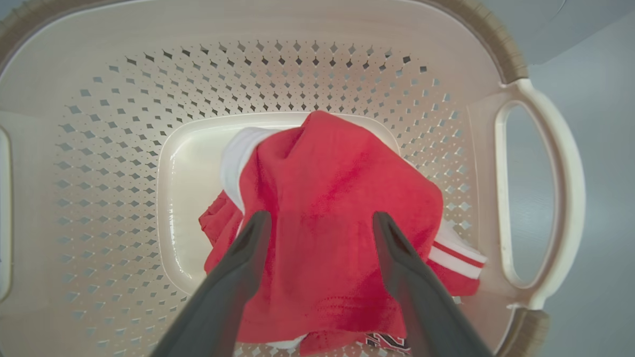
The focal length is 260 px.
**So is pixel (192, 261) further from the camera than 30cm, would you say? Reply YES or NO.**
NO.

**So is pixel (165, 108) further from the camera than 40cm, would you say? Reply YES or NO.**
NO.

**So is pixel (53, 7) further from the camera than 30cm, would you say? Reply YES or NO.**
NO.

